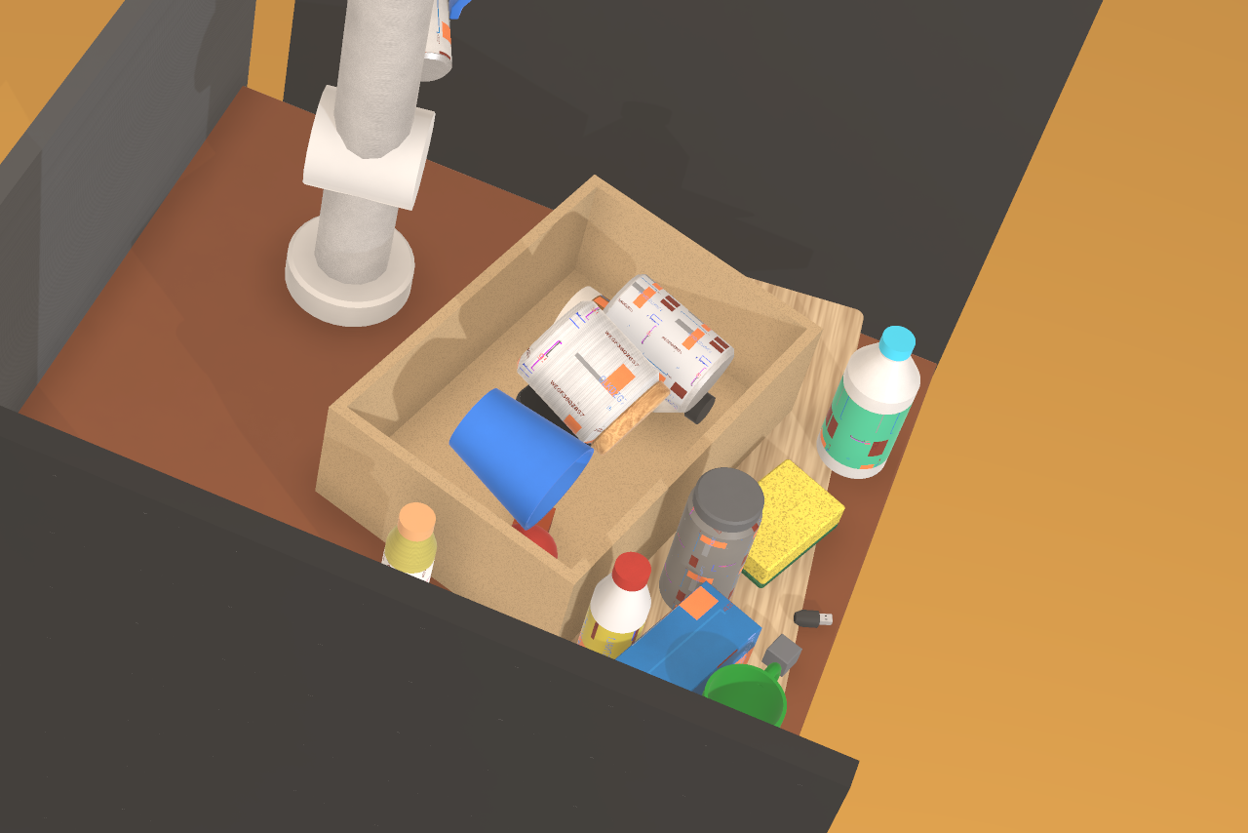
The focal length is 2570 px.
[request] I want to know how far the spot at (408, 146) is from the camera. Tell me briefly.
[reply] From where the picture was taken, the spot at (408, 146) is about 7.3 ft away.
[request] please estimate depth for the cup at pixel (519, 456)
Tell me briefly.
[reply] Relative to the camera, the cup at pixel (519, 456) sits at a depth of 7.0 ft.
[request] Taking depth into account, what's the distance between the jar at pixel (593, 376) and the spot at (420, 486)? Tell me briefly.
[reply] The estimated distance from the spot at (420, 486) to the jar at pixel (593, 376) is 0.6 ft.
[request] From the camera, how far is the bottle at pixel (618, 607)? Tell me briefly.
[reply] From where the picture was taken, the bottle at pixel (618, 607) is about 6.8 ft away.
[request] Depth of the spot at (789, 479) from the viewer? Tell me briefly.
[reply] In this image, the depth of the spot at (789, 479) is roughly 7.6 ft.
